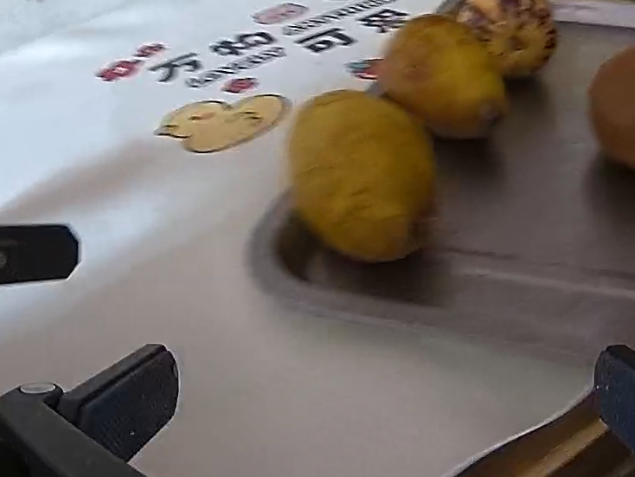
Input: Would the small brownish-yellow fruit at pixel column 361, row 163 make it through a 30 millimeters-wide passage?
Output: nope
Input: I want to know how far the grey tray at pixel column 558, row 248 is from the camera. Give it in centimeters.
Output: Roughly 24.0 centimeters from the viewpoint.
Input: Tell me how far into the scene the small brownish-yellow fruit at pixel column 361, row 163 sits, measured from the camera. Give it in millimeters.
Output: Roughly 218 millimeters from the viewpoint.
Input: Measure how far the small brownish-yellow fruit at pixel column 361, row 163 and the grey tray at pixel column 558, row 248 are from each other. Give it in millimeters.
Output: Straight line: 83 millimeters.
